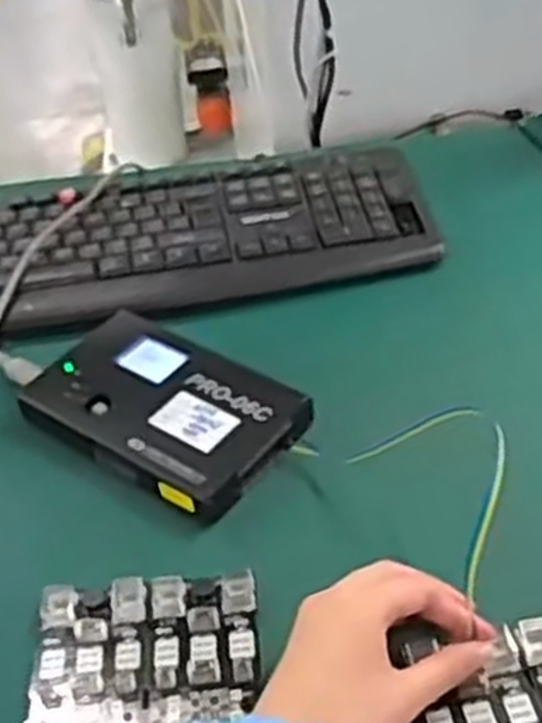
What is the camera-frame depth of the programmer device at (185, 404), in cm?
61.5
